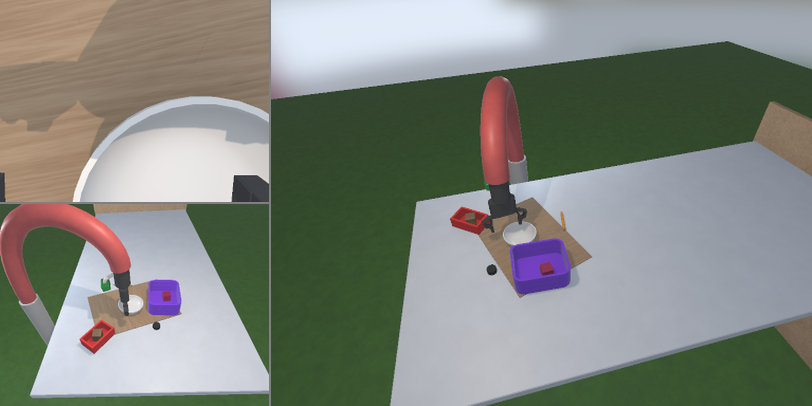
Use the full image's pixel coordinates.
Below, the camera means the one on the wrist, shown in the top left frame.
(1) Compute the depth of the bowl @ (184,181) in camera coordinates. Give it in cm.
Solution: 19.0cm
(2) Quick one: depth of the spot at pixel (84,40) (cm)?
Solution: 17.3cm
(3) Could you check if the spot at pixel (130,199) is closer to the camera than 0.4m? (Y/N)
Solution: Y
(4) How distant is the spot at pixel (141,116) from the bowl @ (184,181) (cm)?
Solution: 5.8cm
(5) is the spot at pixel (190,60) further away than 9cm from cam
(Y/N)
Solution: Y
